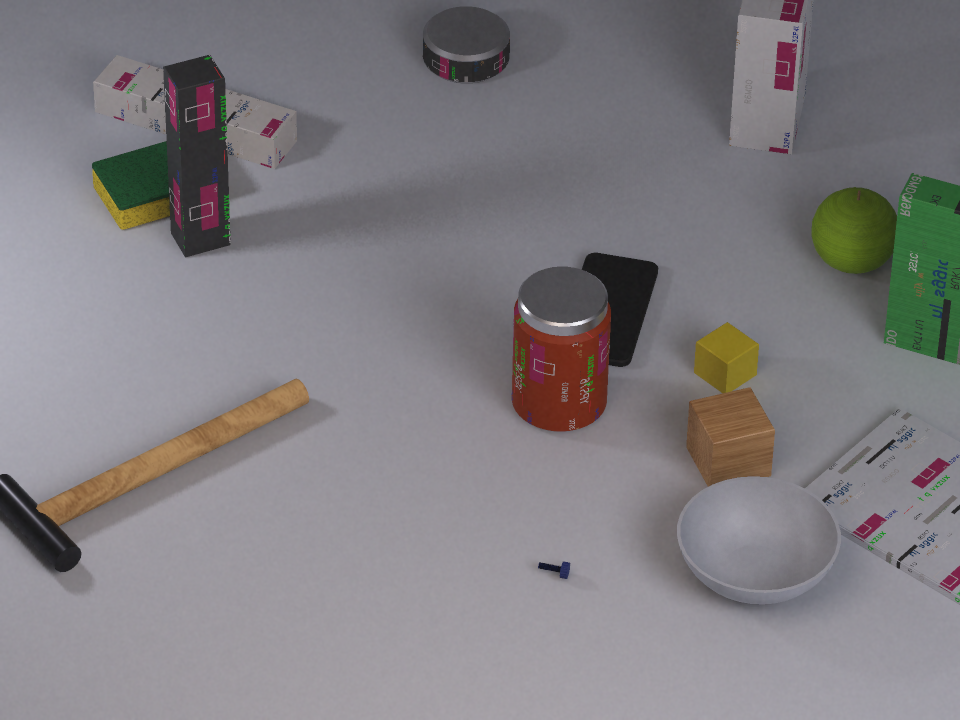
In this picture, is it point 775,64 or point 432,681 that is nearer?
point 432,681

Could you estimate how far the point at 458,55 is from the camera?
408.5 centimetres

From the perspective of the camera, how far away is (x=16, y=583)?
3.602 meters

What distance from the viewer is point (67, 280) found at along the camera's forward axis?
12.757 ft

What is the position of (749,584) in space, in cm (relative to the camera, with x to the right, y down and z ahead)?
(23.0, 19.2, 360.8)

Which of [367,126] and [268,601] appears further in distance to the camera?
[367,126]

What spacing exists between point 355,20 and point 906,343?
2.283ft

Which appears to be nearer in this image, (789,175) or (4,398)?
(4,398)

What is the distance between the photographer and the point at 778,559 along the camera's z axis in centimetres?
363.1

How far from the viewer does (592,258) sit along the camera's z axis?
3909mm

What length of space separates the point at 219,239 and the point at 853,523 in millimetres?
671

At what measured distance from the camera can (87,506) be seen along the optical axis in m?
3.650

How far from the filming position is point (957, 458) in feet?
12.199

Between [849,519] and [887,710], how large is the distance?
216 millimetres

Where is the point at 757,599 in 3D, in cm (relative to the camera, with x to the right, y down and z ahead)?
(23.3, 20.1, 355.4)

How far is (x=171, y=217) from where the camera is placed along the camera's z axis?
392.0 cm

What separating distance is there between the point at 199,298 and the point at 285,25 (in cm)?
41.0

